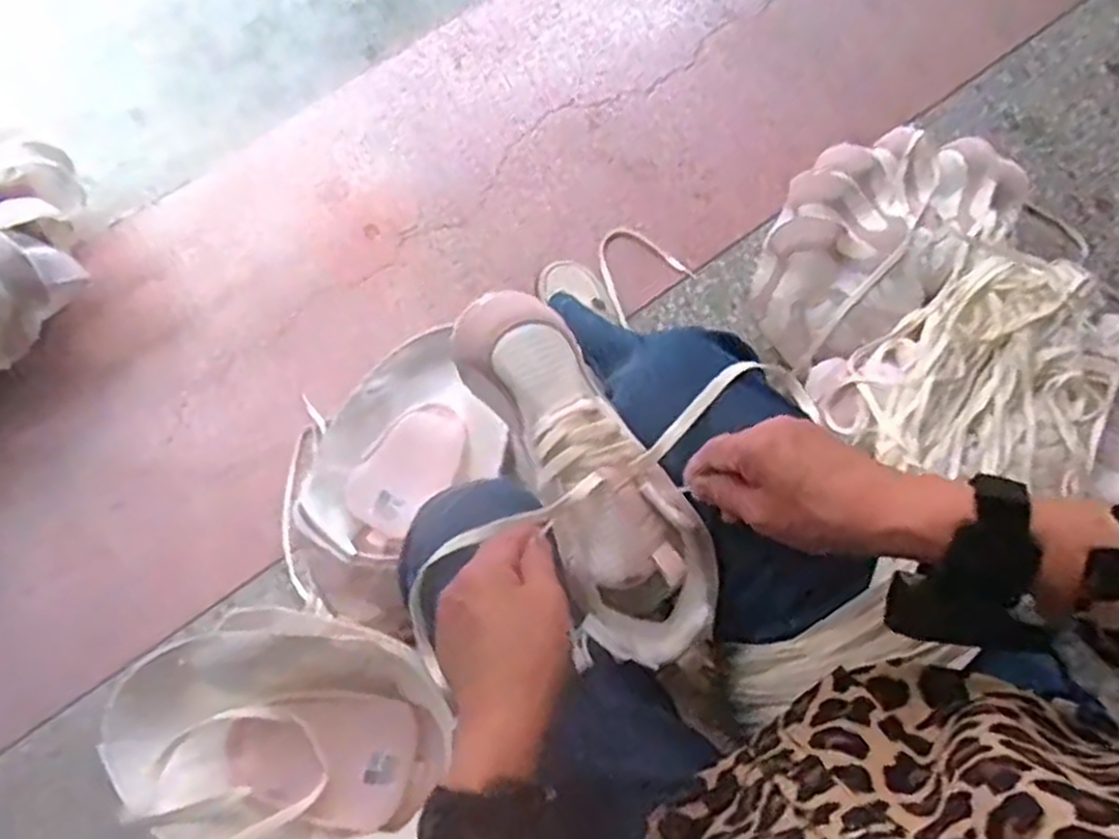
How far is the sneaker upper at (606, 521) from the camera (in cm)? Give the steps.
Opposite edges: (501, 291), (681, 657)
Real size: about 25.2 cm
Size in the image = sqrt((681 - 501)^2 + (657 - 291)^2) = 408 px
Focal length: about 790 px
Depth = focal length * real size / size in the image = 790 * 25.2 / 408 = 48.8 cm
